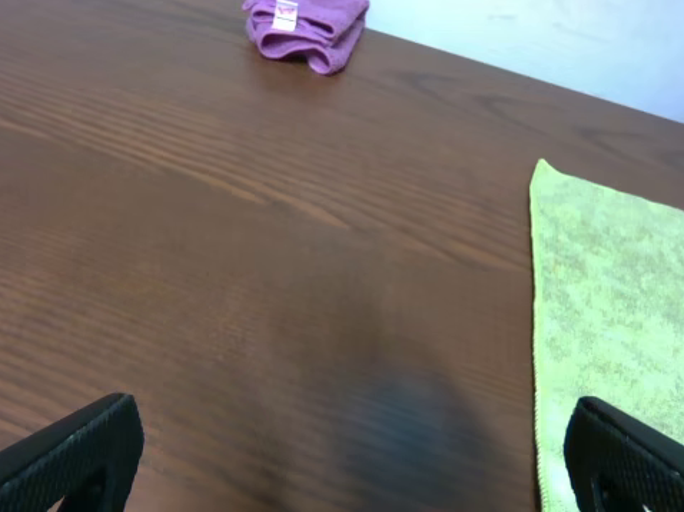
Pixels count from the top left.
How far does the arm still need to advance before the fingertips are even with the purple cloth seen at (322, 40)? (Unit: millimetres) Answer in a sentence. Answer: To be level with the purple cloth seen at (322, 40), the gripper must still advance 405 millimetres.
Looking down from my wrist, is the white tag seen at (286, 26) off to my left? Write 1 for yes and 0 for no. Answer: 1
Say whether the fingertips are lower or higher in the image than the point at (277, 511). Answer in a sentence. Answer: In the image, the fingertips appear higher than the point at (277, 511).
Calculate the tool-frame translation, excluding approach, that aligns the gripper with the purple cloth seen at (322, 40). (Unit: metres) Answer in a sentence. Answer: The sideways and vertical offset from the gripper's axis to the purple cloth seen at (322, 40) is 0.025 metres left and 0.062 metres up.
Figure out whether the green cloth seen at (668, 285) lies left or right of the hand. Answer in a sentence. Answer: Compared with the jaws, the green cloth seen at (668, 285) is off to the right.
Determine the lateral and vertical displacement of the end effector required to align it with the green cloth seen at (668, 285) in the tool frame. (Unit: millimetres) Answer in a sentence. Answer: To line the gripper up with the green cloth seen at (668, 285) in its own frame, it should move 241 millimetres right and 101 millimetres down.
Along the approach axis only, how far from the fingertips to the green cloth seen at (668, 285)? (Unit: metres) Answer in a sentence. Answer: In the gripper's forward direction, the gap from the tips to the green cloth seen at (668, 285) measures 0.232 metres.
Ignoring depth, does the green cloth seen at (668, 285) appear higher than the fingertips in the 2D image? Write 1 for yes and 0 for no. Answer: 1.
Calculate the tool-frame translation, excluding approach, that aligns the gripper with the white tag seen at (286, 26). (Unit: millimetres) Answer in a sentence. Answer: The alignment correction needed for the white tag seen at (286, 26) in the gripper's frame is 58 millimetres left and 74 millimetres up.
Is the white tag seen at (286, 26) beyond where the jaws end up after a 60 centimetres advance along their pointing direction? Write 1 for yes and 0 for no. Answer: 0
